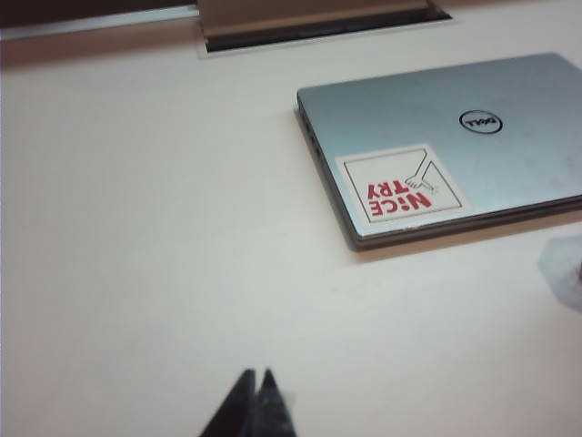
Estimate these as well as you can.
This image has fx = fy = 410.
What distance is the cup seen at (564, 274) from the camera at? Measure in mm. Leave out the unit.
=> 305
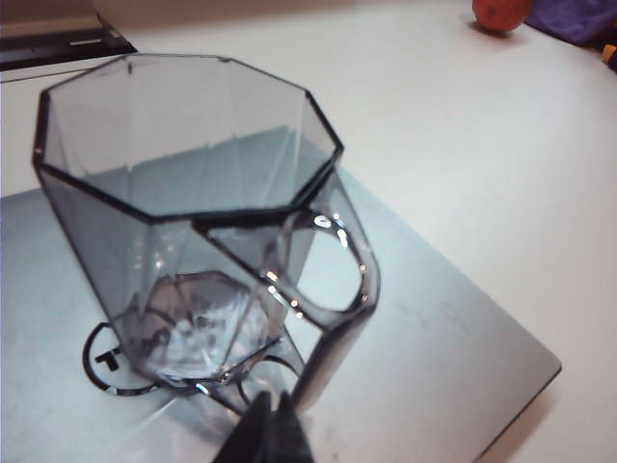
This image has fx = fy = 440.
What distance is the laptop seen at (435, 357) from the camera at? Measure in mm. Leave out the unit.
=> 204
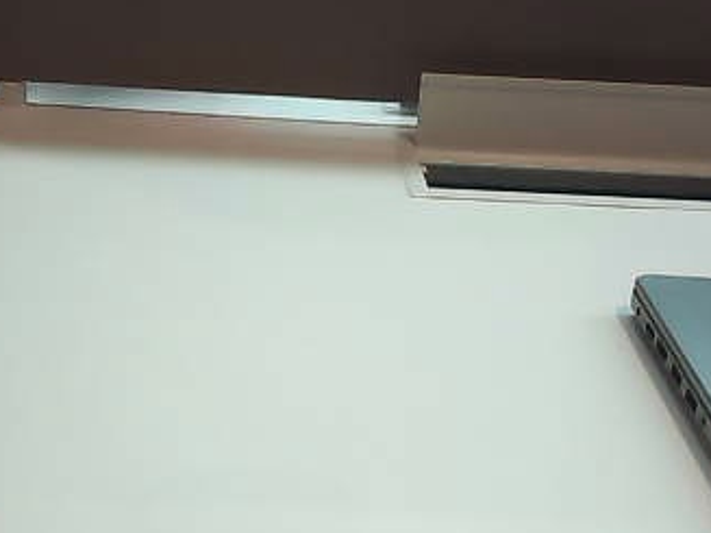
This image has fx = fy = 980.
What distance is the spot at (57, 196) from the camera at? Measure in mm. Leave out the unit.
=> 615
